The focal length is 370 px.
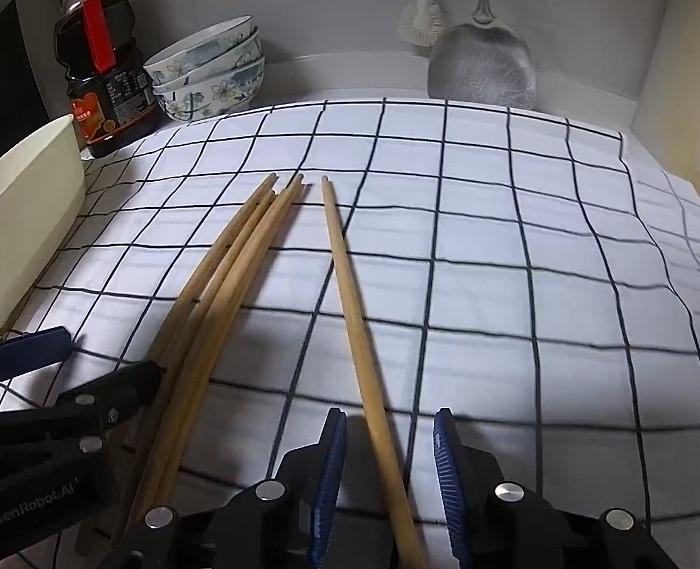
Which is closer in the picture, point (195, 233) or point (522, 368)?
point (522, 368)

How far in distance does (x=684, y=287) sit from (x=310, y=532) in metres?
0.229

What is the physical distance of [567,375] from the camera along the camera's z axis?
0.421 ft

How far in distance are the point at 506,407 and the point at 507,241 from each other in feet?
0.308

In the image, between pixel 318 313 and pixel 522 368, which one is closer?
pixel 522 368

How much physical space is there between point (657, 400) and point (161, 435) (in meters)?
0.208

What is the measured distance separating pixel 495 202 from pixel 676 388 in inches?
5.71

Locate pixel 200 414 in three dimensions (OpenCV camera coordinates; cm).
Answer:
(-6.2, 5.0, 13.4)

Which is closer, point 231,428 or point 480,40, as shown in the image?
point 231,428

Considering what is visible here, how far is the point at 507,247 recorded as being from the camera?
0.179 m

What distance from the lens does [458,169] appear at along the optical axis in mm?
231

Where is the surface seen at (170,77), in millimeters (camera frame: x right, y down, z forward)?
(-169, -197, 274)

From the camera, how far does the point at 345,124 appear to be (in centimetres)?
26.5

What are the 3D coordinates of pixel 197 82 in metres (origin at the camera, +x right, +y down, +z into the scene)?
(-0.141, -0.188, 0.280)

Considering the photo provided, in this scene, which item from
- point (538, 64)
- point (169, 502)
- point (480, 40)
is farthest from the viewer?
point (538, 64)

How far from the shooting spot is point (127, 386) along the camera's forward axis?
0.388 feet

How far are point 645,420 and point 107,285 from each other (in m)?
0.292

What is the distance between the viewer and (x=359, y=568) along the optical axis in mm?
92

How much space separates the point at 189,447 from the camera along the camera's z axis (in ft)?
0.409

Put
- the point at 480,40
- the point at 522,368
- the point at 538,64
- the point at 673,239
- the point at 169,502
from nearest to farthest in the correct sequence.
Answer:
the point at 169,502
the point at 522,368
the point at 673,239
the point at 480,40
the point at 538,64

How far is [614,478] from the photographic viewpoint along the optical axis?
9.6 cm

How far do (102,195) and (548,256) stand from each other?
0.353 m

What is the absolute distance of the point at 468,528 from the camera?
0.196 feet
